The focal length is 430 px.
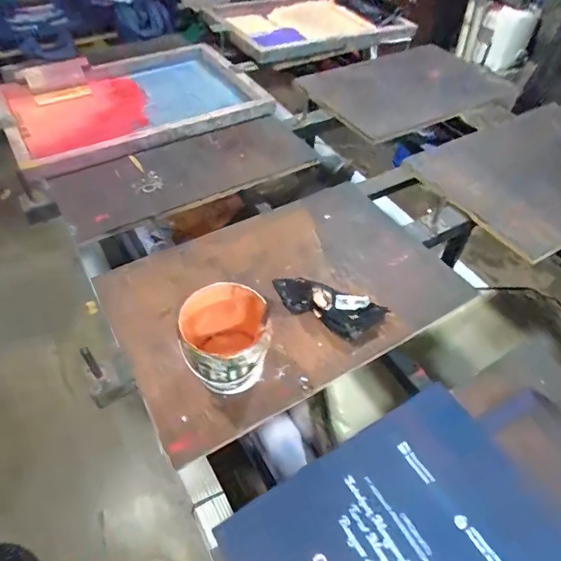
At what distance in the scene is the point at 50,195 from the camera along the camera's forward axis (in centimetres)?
96.8

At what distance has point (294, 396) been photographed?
0.668m

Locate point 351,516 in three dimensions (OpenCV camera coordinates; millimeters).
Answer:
(91, 299, 548)

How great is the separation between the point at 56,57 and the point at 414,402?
150.9 cm

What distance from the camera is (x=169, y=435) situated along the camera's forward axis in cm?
62.8

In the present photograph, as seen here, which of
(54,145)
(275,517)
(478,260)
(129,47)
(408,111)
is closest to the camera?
(275,517)

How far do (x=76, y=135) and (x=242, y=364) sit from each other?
0.933 m

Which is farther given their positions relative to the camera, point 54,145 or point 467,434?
point 54,145

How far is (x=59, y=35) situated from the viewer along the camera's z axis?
1706mm

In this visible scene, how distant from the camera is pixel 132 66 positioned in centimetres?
139.3

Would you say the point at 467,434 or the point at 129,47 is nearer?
the point at 467,434

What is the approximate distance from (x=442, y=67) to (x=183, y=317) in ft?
4.903

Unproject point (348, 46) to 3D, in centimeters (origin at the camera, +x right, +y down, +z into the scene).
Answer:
(26.1, -90.3, 167.0)

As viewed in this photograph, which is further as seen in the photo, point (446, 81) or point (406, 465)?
point (446, 81)

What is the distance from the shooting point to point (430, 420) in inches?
24.59

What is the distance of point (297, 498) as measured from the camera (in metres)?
0.556

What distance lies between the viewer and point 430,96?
165.1cm

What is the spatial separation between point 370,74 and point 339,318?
1246 mm

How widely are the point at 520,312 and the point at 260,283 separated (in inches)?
42.77

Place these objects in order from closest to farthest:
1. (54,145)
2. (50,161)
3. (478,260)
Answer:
1. (50,161)
2. (54,145)
3. (478,260)

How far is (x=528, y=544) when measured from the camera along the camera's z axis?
1.715 feet

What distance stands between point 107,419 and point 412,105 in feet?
5.151

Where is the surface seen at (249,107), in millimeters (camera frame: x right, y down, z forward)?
(-86, -475, 1183)
